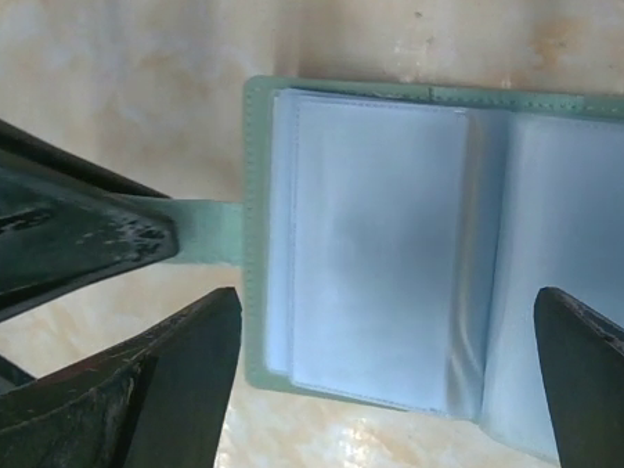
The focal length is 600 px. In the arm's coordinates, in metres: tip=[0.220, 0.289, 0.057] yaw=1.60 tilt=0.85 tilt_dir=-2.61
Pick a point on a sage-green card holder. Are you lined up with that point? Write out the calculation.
Sage-green card holder: at (444, 198)
Where the gripper would land, going straight down: (437, 275)
Error right in the picture ~ 0.002 m
Error up in the picture ~ 0.023 m
Picture right, in the arm's axes = (cos(yaw), sin(yaw)) = (cos(1.60), sin(1.60)) = (-0.029, 1.000)
Picture up, in the arm's axes = (-sin(yaw), cos(yaw)) = (-1.000, -0.029)
Move = error right * picture right + error up * picture up = 0.002 * (-0.029, 1.000) + 0.023 * (-1.000, -0.029) = (-0.023, 0.001) m
New position = tip + move = (0.220, 0.289) + (-0.023, 0.001) = (0.197, 0.290) m
Length of the move = sqrt((-0.023)**2 + 0.001**2) = 0.023 m
Lined up (within 0.02 m)? 0.023 >= 0.02, so no
